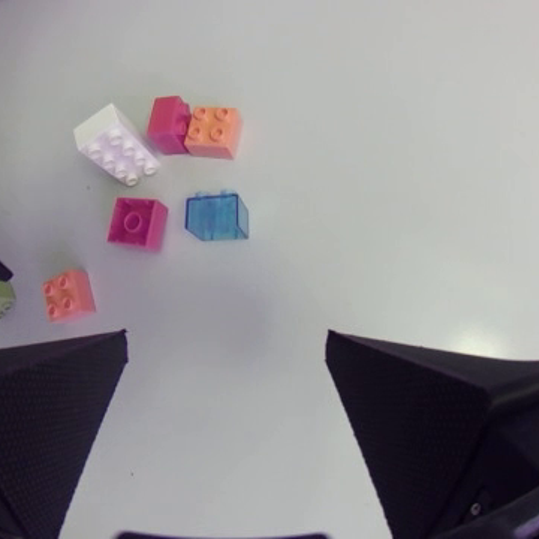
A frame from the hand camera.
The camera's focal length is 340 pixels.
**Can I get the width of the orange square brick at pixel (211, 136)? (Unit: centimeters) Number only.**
3.4

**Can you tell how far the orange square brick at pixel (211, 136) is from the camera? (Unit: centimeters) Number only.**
21.0

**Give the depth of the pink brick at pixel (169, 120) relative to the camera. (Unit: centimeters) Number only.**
21.0

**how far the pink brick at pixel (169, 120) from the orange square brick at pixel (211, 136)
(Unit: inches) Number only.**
1.2

